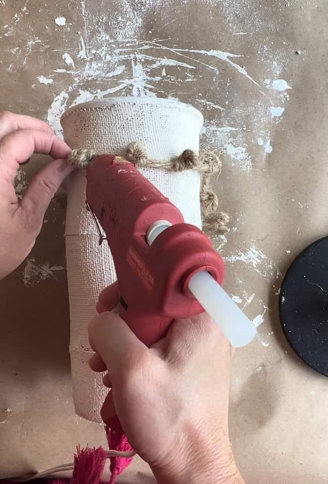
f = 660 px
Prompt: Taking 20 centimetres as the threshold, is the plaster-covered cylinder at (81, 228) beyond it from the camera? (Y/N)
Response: Y

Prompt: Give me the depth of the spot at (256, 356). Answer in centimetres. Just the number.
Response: 59.7

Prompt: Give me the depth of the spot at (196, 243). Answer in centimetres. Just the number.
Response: 36.1

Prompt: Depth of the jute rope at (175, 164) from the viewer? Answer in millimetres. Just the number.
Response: 500

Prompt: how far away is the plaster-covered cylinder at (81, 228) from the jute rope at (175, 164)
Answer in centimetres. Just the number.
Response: 8.8

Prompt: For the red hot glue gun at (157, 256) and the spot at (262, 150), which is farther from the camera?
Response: spot at (262, 150)

